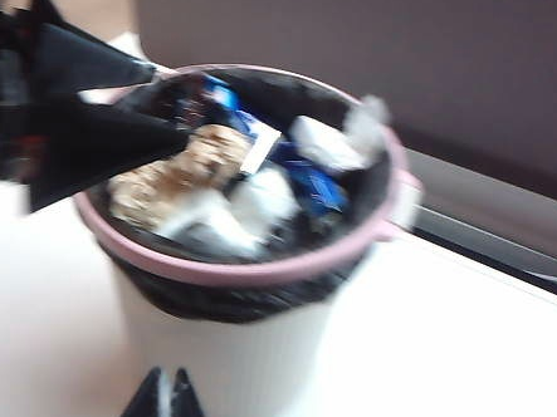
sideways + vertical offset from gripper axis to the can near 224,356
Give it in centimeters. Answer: 0.9 centimeters right; 27.0 centimeters down
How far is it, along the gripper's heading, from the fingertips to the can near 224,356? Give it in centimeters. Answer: 22.1 centimeters
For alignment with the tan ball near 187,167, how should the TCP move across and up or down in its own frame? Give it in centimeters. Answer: 1.9 centimeters left; 14.1 centimeters down
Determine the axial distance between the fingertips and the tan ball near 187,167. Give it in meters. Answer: 0.278 meters
